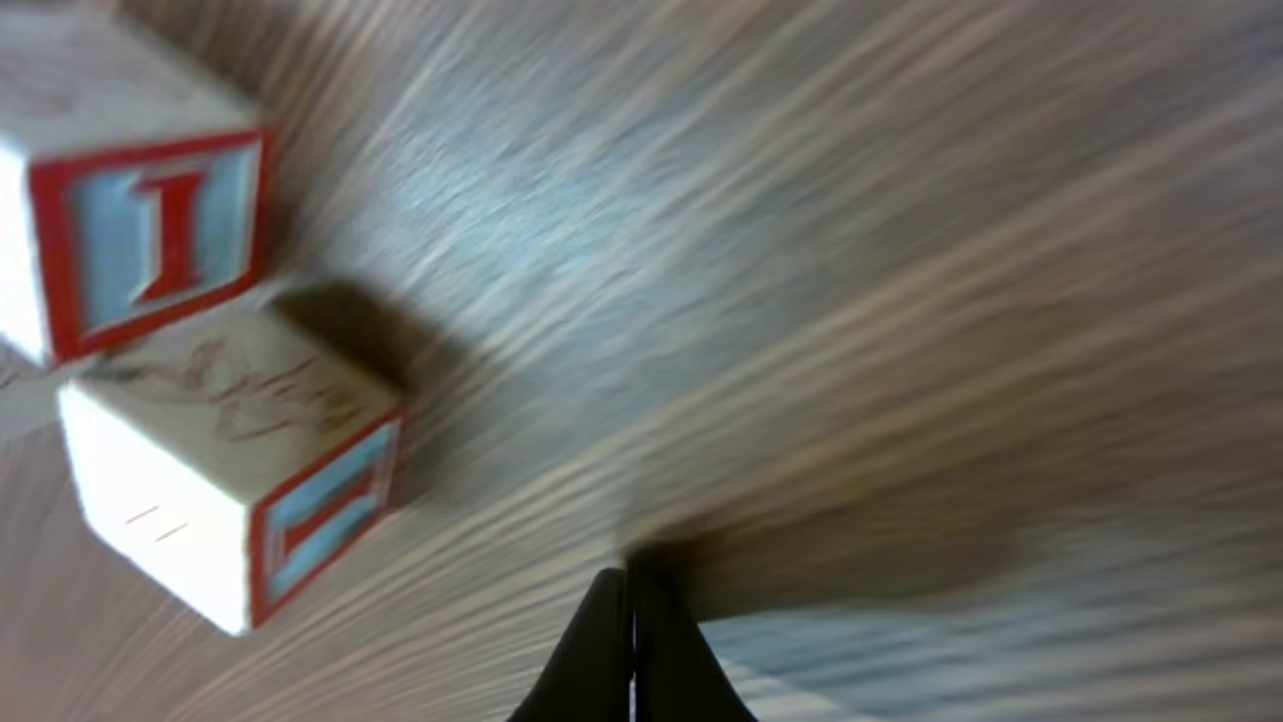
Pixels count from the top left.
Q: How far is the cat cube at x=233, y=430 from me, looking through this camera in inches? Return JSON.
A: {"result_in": 3.2}
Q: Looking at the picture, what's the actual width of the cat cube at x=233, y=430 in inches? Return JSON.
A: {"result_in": 1.6}
